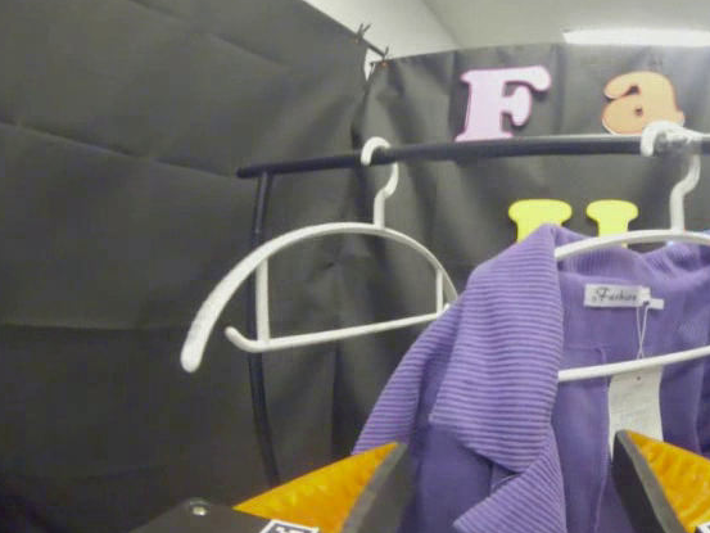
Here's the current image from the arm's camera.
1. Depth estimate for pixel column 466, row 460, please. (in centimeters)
20.3 centimeters
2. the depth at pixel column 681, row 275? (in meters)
0.240 meters
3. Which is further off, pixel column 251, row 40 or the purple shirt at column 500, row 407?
pixel column 251, row 40
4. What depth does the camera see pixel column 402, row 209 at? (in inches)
46.7 inches
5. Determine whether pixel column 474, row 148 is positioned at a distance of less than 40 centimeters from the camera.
yes
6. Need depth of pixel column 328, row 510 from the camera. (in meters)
0.102 meters
